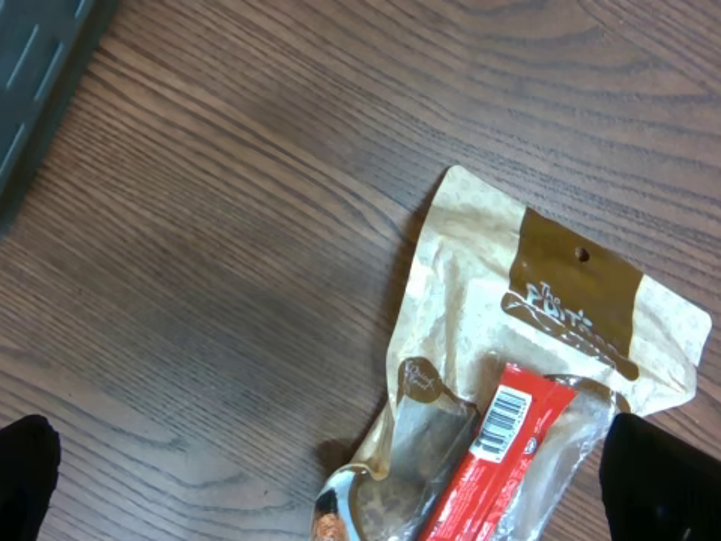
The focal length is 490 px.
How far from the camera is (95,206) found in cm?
23.4

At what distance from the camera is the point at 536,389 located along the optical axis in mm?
210

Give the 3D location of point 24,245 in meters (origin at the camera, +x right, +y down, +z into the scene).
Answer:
(-0.171, -0.013, 0.233)

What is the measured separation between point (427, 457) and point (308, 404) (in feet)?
0.21

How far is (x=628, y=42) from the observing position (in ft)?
0.81

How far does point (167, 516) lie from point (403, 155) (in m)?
0.23

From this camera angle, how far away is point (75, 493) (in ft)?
0.81

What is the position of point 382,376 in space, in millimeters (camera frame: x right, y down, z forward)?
(11, 54, 253)

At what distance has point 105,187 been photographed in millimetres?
233

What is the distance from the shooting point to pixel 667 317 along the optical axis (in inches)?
10.08

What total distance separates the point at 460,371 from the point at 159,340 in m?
0.15

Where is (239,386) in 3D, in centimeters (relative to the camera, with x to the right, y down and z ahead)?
(-6.3, 6.0, 24.8)

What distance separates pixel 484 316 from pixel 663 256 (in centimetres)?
10.9

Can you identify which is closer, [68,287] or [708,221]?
[68,287]

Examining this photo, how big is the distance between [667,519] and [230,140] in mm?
218

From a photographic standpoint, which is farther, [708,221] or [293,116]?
[708,221]

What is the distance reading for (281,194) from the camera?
0.789ft

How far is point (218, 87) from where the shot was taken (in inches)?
9.19

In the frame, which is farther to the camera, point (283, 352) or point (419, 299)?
point (283, 352)

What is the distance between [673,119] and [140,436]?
0.31 meters

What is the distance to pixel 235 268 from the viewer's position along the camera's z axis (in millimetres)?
242
